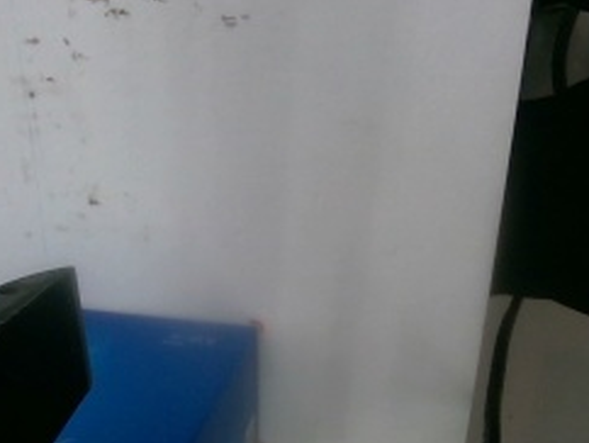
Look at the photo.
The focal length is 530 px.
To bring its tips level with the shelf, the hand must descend 215 millimeters.
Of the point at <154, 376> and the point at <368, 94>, the point at <154, 376> is higher.
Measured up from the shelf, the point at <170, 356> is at 51 millimeters.
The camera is 321 millimeters above the shelf.
